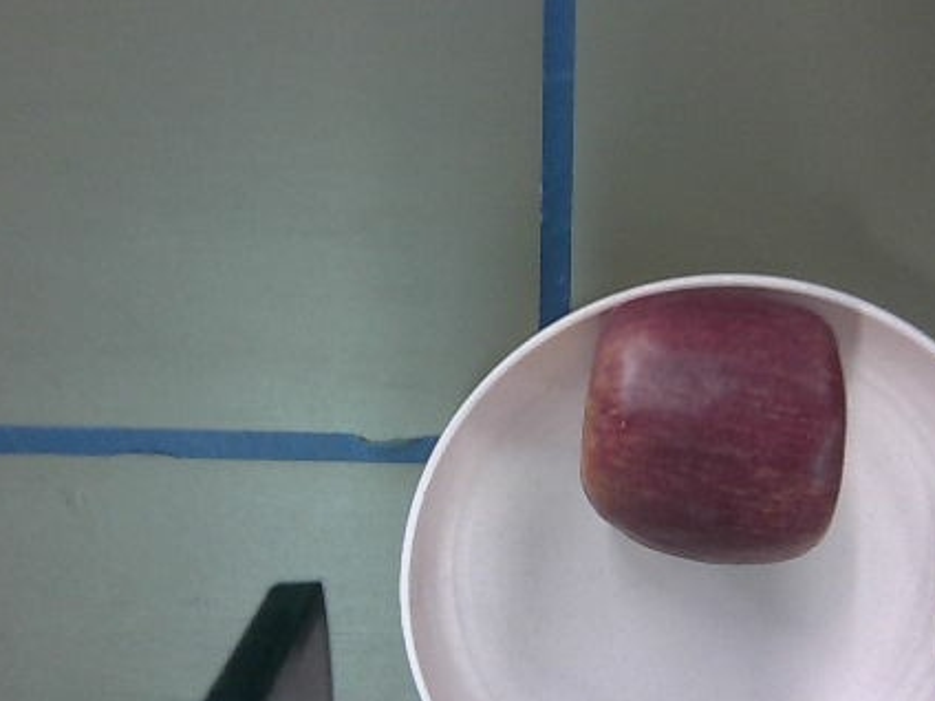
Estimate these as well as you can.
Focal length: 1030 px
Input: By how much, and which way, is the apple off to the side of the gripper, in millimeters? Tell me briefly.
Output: Roughly 24 mm right for the apple.
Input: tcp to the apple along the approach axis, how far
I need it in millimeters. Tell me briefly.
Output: 98 mm more.
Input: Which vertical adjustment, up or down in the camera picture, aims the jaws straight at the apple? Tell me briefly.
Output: The answer is up.
